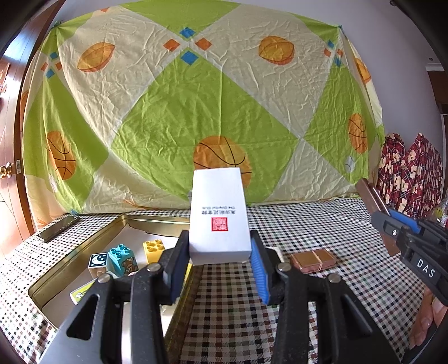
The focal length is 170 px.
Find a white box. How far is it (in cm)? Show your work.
Location: (220, 215)
Edge pixels: (190, 218), (247, 213)
Span in the image = √((247 − 190)² + (218 − 213)²) = 57 px
Physical span ≈ 4.0 cm
Depth = focal length × physical span / span in the image = 170 × 4.0 / 57 = 11.9 cm
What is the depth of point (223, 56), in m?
0.36
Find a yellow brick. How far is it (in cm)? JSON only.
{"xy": [153, 247], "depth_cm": 23.5}
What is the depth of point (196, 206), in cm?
12.3
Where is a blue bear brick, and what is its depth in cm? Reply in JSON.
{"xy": [123, 258], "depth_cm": 20.4}
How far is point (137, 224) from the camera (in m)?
0.34
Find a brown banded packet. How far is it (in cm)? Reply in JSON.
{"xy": [313, 259], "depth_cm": 22.9}
